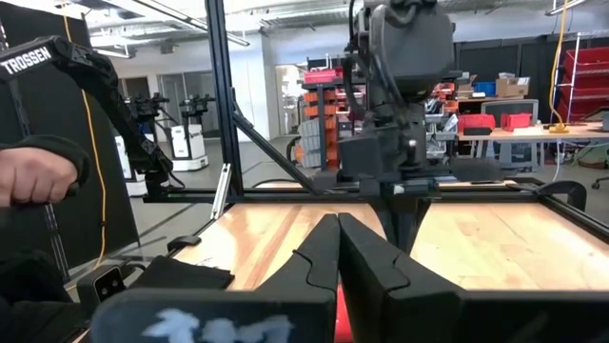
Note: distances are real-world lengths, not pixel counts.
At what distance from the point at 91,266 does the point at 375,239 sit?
2.816 meters

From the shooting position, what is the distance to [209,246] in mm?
581

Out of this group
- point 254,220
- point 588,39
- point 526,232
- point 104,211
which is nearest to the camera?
point 526,232

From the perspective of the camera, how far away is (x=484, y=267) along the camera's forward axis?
1.481 ft

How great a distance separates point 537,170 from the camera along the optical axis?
2.956 meters

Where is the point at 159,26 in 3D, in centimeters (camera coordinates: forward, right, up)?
(464.2, -222.1, 222.3)

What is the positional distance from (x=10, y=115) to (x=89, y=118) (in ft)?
1.462

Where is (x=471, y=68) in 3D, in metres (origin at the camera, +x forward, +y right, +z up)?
(3.917, 2.117, 1.339)

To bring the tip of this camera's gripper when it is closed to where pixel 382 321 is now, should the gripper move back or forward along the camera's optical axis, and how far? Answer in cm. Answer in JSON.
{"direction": "back", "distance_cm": 4.8}

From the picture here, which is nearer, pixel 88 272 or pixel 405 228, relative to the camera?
pixel 405 228

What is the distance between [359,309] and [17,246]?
8.699ft

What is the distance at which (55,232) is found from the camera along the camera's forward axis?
6.882ft

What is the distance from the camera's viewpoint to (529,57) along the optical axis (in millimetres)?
3719

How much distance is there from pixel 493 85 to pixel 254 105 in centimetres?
325.1

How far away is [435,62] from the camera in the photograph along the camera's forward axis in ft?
0.757

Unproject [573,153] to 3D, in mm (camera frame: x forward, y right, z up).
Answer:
(3612, 3161, 226)

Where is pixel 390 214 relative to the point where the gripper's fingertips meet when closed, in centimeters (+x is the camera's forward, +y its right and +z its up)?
(20.1, 7.5, -2.4)

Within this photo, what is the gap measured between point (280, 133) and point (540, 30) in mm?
3857

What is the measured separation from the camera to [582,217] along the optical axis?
552 millimetres

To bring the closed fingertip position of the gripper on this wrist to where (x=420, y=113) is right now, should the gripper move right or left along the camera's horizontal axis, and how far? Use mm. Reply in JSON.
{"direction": "right", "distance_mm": 95}

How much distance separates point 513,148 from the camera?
2.783 metres

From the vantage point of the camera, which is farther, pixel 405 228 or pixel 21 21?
pixel 21 21

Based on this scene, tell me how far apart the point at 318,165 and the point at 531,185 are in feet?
7.114

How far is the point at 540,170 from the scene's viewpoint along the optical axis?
3053 mm

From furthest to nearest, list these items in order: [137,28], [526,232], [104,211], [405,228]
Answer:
[137,28], [104,211], [526,232], [405,228]

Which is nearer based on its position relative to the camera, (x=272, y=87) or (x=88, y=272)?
(x=88, y=272)

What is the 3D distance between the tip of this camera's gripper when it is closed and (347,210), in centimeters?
61.9
